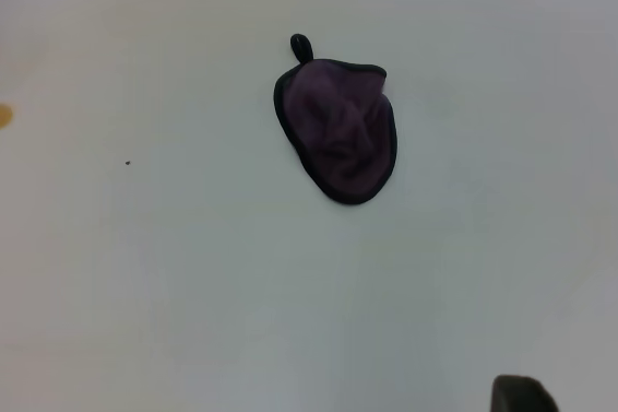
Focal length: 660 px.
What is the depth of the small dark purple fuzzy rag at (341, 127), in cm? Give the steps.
Real size ≈ 12.4 cm
Edge pixels: (276, 100), (396, 150)
Size in pixels = √((396 − 276)² + (150 − 100)²) = 130 px
Depth = focal length × real size ÷ size in pixels = 660 × 12.4 ÷ 130 = 63.0 cm
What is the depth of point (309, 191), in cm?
58.3
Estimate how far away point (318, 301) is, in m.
0.53
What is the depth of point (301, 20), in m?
0.70
